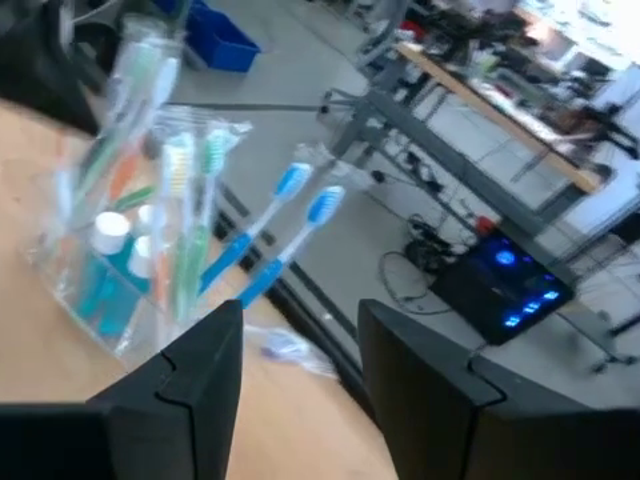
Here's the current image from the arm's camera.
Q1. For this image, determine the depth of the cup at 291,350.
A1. Approximately 41.0 cm

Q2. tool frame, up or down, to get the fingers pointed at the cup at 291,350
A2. Down

